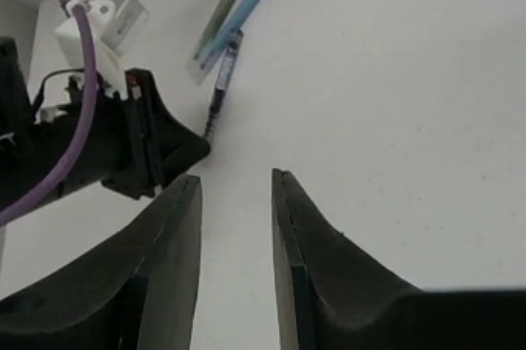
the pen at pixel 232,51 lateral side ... left
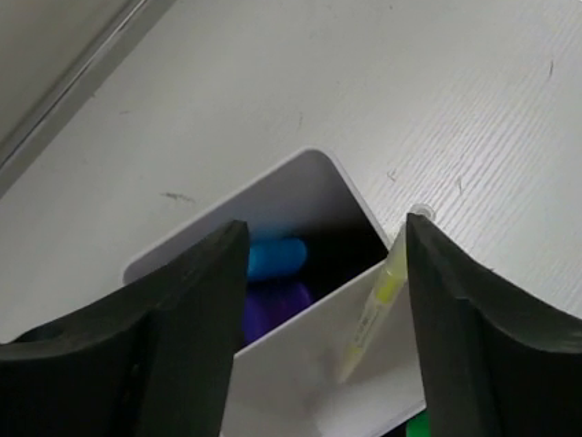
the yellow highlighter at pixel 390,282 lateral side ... right
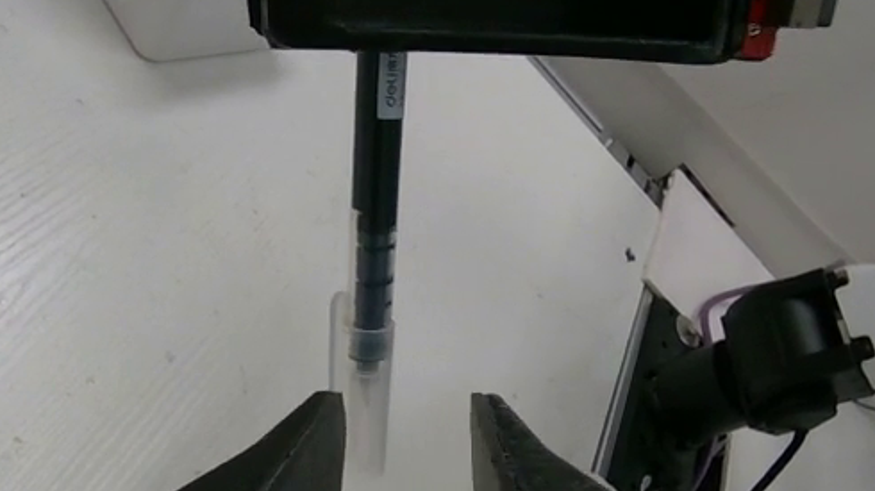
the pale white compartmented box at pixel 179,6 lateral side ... left
